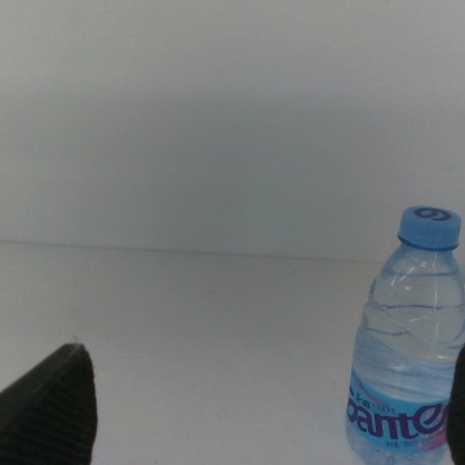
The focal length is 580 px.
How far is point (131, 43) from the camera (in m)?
0.57
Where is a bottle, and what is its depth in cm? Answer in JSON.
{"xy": [411, 337], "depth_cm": 32.6}
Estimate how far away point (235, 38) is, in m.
0.57
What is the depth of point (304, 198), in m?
0.63
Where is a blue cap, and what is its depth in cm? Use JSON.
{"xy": [430, 225], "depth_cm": 30.9}
